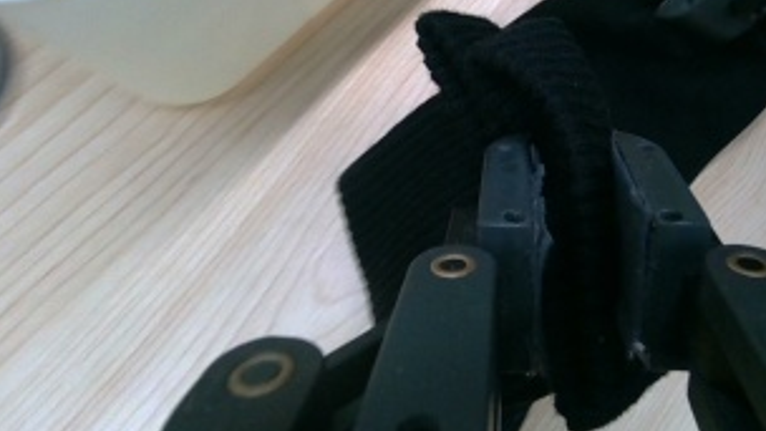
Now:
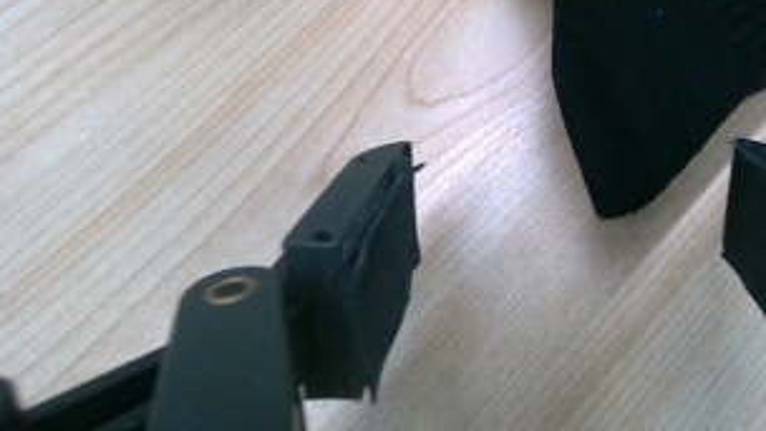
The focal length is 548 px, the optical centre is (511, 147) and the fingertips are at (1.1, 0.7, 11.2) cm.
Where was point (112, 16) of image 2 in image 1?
[59, 245]
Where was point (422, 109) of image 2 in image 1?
[328, 306]
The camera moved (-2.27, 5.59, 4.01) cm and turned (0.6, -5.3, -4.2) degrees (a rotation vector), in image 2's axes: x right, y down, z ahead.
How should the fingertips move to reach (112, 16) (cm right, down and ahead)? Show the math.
Match in image 1: (59, 245)
Lens distortion: small
Without the rotation = (59, 245) rotated by (-0.6, 5.3, 4.2) degrees = (132, 215)
Shift in y = 215 - 16 = 199 px
Pixels from centre = 215 - 147 = 68 px
Depth = (focal length × move down - pixels from centre × move ahead) / shift = (548 × 5.59 - 68 × 4.01) / 199 = (3063.32 - 272.68) / 199 = 2790.64 / 199 = 14.0 cm
Right of the camera = (x - centre x) × depth / focal length = (112 - 511) × 14.0 / 548 = -10.2 cm
Down from the camera = (y - centre y) × depth / focal length = (16 - 147) × 14.0 / 548 = -3.3 cm
From the fingertips = (right, down, depth) - fingertips = (-10.2, -3.3, 14.0) - (1.1, 0.7, 11.2) = (-11.3, -4.0, 2.8) cm
Between the fingers? no
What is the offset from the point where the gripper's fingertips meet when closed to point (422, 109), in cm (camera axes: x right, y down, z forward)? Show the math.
Match in image 1: (328, 306)
Lens distortion: small
Without the rotation = (328, 306) rotated by (-0.6, 5.3, 4.2) degrees = (371, 296)
Shift in y = 296 - 109 = 187 px
Pixels from centre = 296 - 147 = 149 px
Depth = (focal length × move down - pixels from centre × move ahead) / shift = (548 × 5.59 - 149 × 4.01) / 187 = (3063.32 - 597.49) / 187 = 2465.83 / 187 = 13.2 cm
Right of the camera = (x - centre x) × depth / focal length = (422 - 511) × 13.2 / 548 = -2.1 cm
Down from the camera = (y - centre y) × depth / focal length = (109 - 147) × 13.2 / 548 = -0.9 cm
From the fingertips = (right, down, depth) - fingertips = (-2.1, -0.9, 13.2) - (1.1, 0.7, 11.2) = (-3.2, -1.6, 2.0) cm
Between the fingers? no
